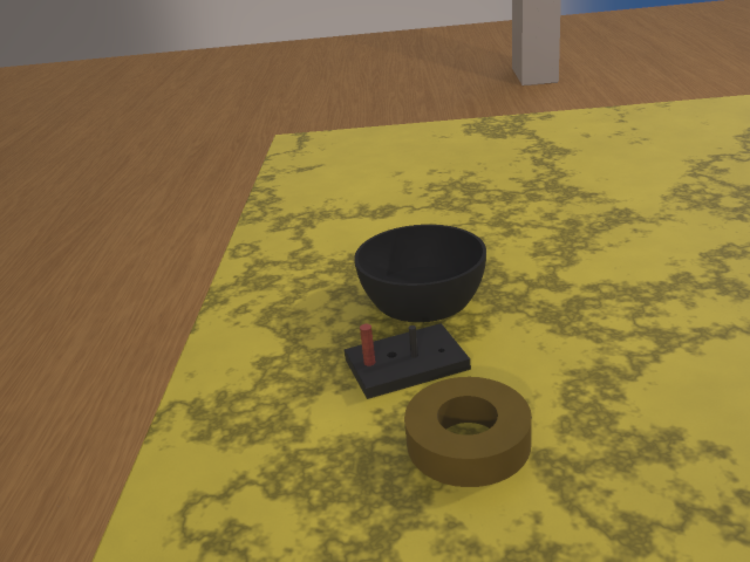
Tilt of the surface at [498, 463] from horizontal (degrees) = 90 degrees
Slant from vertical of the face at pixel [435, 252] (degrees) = 20 degrees
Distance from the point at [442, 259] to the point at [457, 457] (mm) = 224 mm
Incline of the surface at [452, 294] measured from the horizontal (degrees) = 77 degrees
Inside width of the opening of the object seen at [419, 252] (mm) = 88 mm
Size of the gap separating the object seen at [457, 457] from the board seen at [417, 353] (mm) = 26 mm
